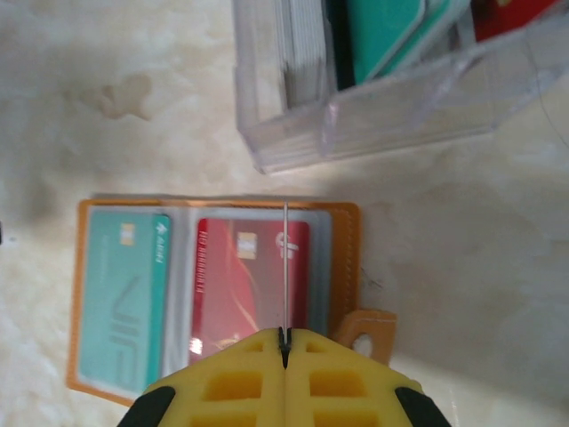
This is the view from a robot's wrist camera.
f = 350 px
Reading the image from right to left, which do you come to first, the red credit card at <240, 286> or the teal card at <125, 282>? the red credit card
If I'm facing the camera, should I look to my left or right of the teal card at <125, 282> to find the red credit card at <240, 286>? left
